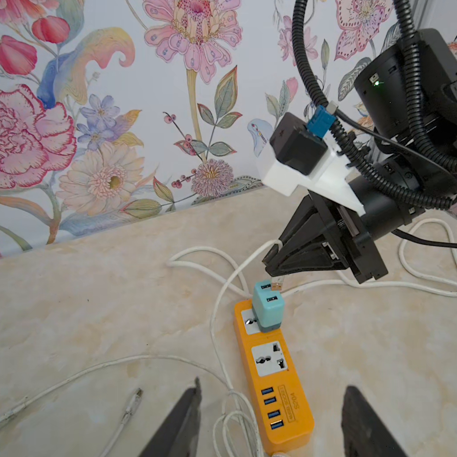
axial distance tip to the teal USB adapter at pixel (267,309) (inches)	7.9
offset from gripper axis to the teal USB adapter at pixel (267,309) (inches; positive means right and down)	[-0.3, 5.2]
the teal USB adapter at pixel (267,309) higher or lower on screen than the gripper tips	higher
